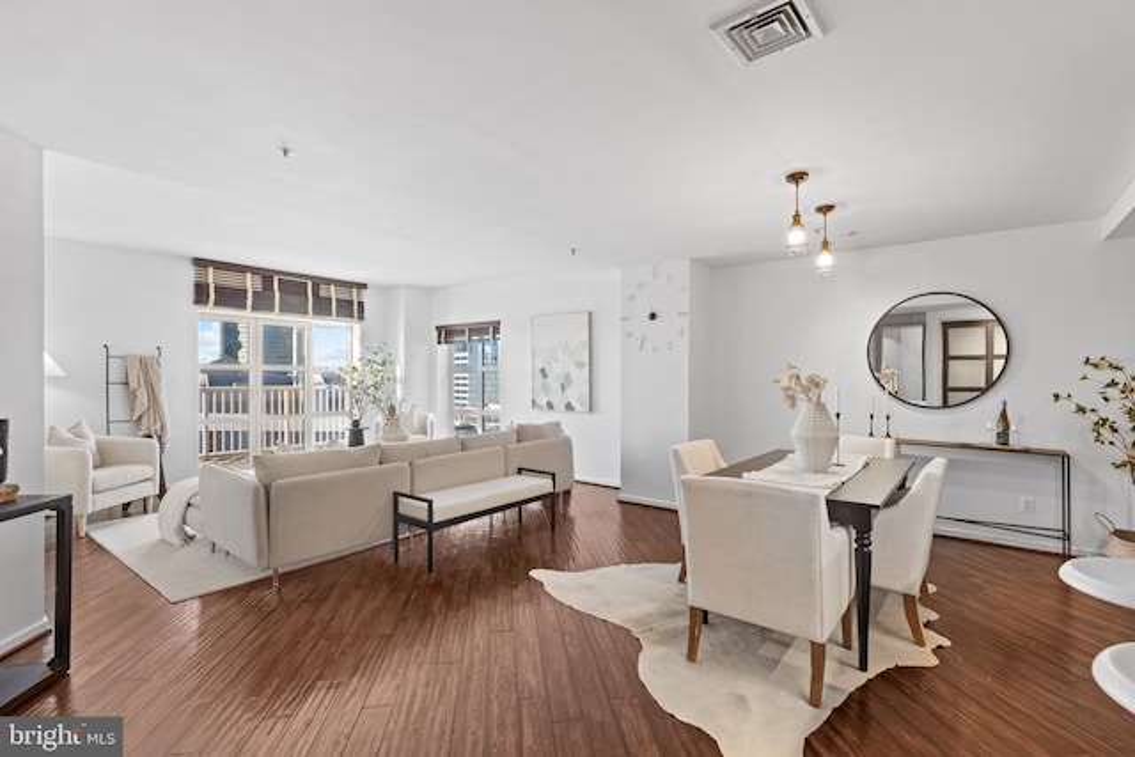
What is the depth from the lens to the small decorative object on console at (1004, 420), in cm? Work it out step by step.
Edge pixels: (1005, 400), (1001, 446)
Physical size across the line of sight: about 36.0 cm
Size in the image = sqrt((1005 - 1001)^2 + (446 - 400)^2) = 46 px
Focal length: about 530 px
Distance = focal length * physical size / size in the image = 530 * 36.0 / 46 = 414.8 cm
